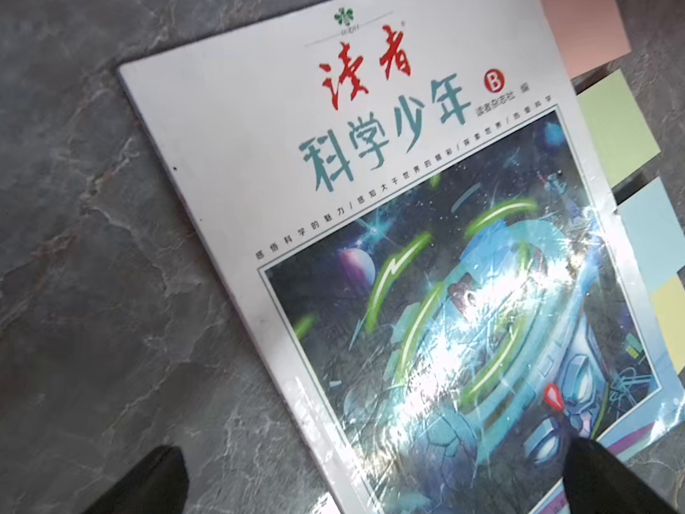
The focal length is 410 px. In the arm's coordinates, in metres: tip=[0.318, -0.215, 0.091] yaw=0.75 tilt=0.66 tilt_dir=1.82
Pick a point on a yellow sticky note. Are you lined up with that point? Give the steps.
Yellow sticky note: at (681, 327)
Going straight down, the gripper lands at: (311, 380)
Error right in the picture ≈ 0.229 m
Error up in the picture ≈ 0.007 m
Picture right, in the arm's axes = (cos(yaw), sin(yaw)) = (cos(0.75), sin(0.75)) = (0.732, 0.682)
Picture up, in the arm's axes = (-sin(yaw), cos(yaw)) = (-0.682, 0.732)
Move = error right × picture right + error up × picture up = 0.229 × (0.732, 0.682) + 0.007 × (-0.682, 0.732) = (0.163, 0.161) m
Goal = tip + move = (0.318, -0.215) + (0.163, 0.161) = (0.481, -0.054) m
Length of the move = √(0.163² + 0.161²) = 0.229 m
Lined up (within 0.02 m)? 0.229 ≥ 0.02, so no
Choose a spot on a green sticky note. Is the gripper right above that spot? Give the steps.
Green sticky note: at (623, 140)
Going straight down, the gripper lands at: (311, 380)
Error right in the picture ≈ 0.181 m
Error up in the picture ≈ 0.110 m
Picture right, in the arm's axes = (cos(yaw), sin(yaw)) = (cos(0.75), sin(0.75)) = (0.732, 0.682)
Picture up, in the arm's axes = (-sin(yaw), cos(yaw)) = (-0.682, 0.732)
Move = error right × picture right + error up × picture up = 0.181 × (0.732, 0.682) + 0.110 × (-0.682, 0.732) = (0.057, 0.204) m
Goal = tip + move = (0.318, -0.215) + (0.057, 0.204) = (0.375, -0.011) m
Length of the move = √(0.057² + 0.204²) = 0.212 m
Lined up (within 0.02 m)? 0.212 ≥ 0.02, so no
